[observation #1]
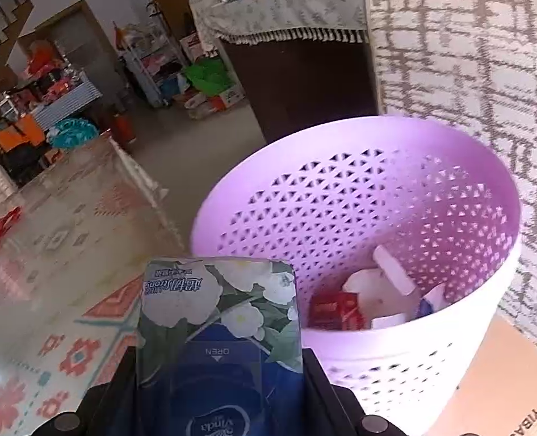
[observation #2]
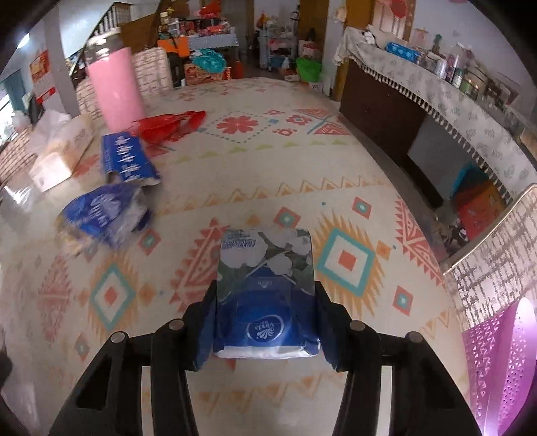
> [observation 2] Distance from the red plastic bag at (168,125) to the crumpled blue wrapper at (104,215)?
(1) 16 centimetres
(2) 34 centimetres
1
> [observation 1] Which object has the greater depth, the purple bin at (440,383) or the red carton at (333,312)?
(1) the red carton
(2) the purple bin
1
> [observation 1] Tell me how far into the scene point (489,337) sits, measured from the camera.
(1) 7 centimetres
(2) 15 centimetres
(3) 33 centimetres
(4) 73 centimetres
3
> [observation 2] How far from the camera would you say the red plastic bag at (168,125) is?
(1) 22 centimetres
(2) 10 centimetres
1
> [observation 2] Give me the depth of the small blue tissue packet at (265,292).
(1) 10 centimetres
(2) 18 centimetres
1
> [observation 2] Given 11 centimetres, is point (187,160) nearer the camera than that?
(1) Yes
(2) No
2
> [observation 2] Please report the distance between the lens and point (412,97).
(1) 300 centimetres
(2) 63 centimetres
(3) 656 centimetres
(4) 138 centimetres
2
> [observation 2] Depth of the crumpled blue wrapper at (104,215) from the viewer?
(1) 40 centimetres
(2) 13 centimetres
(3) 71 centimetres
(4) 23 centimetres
2
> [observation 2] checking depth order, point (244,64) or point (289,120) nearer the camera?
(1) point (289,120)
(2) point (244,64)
1
